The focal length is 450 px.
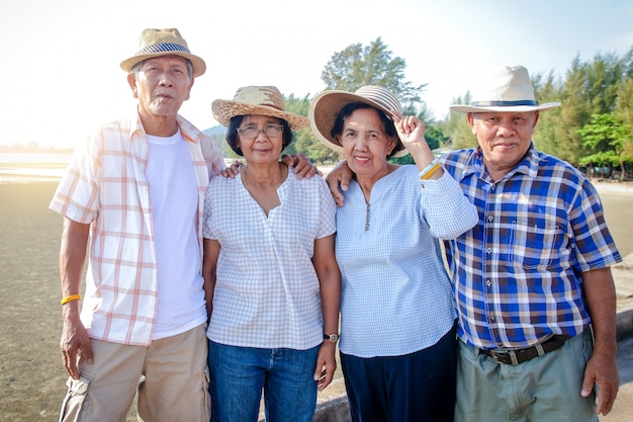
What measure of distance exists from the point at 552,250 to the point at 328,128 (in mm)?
1592

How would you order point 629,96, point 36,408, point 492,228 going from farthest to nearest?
point 629,96
point 36,408
point 492,228

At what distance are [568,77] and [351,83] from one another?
33.1 metres

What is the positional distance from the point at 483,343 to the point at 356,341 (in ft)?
2.19

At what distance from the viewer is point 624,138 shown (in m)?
31.9

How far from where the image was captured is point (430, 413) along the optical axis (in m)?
2.44

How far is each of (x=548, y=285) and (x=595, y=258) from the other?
264 millimetres

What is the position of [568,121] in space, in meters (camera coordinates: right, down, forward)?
(21.01, -7.41, 37.25)

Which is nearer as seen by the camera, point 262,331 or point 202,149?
point 262,331

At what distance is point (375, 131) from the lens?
262 cm

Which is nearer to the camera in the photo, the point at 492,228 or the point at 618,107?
the point at 492,228

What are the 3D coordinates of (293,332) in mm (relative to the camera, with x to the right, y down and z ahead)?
(-124, 661, 2436)

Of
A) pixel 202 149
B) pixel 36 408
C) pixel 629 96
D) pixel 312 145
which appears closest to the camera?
pixel 202 149

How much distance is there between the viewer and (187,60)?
2.68 metres

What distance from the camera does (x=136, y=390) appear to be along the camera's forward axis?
244 centimetres

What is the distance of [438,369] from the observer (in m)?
2.42

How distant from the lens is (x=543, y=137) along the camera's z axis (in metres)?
41.5

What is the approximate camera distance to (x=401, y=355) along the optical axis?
2.34m

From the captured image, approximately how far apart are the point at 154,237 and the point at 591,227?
7.31 ft

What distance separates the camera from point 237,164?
2764mm

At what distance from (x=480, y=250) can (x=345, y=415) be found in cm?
166

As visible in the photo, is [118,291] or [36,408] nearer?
[118,291]

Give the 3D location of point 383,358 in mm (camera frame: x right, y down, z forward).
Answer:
(360, 790, 2395)
